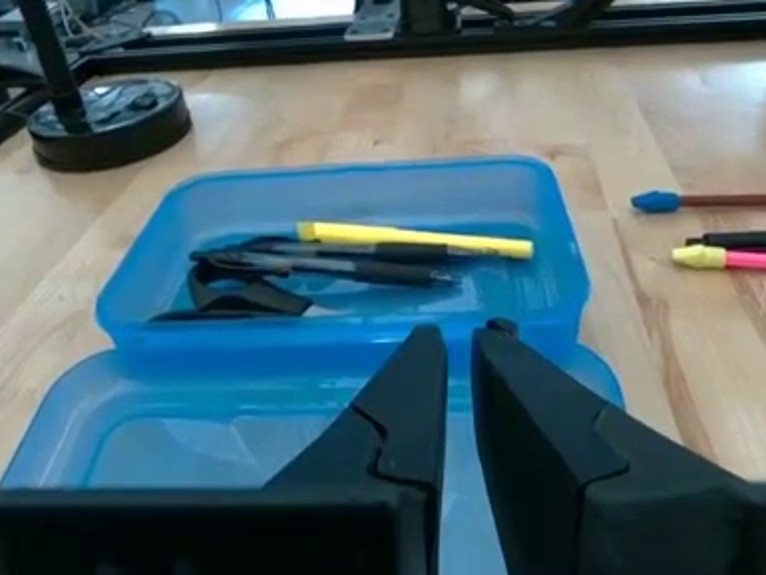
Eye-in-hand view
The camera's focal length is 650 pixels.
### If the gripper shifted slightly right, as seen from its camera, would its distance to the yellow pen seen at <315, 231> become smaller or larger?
larger

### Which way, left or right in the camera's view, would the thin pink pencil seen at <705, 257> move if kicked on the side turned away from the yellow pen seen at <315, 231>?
left

